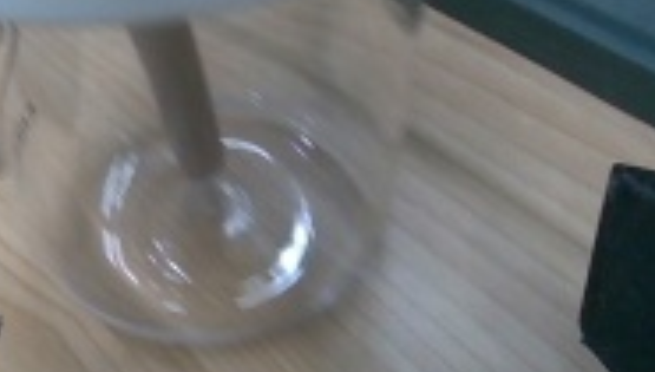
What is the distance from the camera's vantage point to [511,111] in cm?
17.9

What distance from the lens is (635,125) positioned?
6.97 inches

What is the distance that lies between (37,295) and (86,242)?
19 millimetres

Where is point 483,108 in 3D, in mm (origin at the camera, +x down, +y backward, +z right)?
(-17, -179, 34)

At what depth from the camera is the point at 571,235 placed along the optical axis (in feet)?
0.521

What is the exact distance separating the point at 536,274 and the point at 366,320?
0.110ft

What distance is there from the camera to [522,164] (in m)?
0.169

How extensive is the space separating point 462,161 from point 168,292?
0.225 ft

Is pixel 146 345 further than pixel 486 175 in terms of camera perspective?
No

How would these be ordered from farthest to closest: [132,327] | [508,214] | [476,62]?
[476,62], [508,214], [132,327]

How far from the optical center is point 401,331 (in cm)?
14.4

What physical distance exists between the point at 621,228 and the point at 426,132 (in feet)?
0.276

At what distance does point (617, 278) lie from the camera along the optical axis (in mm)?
94

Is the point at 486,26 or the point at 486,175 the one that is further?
the point at 486,26

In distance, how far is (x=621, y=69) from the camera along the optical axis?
174 mm

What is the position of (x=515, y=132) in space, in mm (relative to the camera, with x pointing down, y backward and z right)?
(-12, -175, 39)

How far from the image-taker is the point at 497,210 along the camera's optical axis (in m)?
0.162

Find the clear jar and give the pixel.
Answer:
(214,171)
